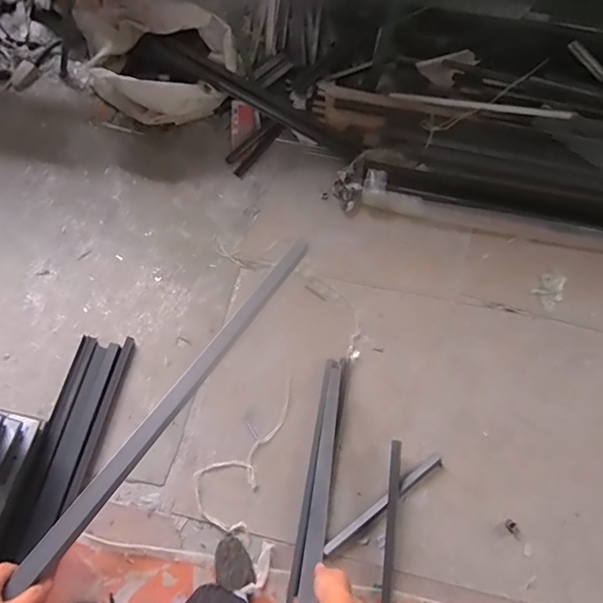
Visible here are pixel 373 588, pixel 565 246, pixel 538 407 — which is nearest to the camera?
pixel 373 588

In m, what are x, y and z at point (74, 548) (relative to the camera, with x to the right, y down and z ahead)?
(-0.629, 0.685, 1.226)

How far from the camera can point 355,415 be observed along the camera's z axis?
1.473 metres

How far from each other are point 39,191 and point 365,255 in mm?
1217

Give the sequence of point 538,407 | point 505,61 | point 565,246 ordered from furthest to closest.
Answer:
point 505,61 → point 565,246 → point 538,407

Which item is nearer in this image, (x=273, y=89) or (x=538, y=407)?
(x=538, y=407)

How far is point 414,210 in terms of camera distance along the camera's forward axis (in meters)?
1.701

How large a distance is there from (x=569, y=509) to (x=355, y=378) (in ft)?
2.530

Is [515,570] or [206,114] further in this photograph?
[206,114]

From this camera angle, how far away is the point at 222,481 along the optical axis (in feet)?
4.444

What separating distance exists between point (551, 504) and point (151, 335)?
1.375 metres

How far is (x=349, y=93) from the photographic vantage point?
169.6 centimetres

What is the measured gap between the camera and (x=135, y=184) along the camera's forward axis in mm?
1687

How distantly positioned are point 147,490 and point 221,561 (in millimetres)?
294

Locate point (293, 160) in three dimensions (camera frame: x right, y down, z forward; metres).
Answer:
(-0.030, -0.540, 1.741)

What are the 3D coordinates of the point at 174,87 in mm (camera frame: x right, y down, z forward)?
(-432, -727, 1537)

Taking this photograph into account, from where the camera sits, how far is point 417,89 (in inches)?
72.84

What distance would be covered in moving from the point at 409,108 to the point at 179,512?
155.5 cm

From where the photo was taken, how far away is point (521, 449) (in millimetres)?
1440

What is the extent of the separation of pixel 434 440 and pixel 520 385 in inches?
13.52

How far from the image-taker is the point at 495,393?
1.486 meters

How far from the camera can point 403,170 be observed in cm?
166.1
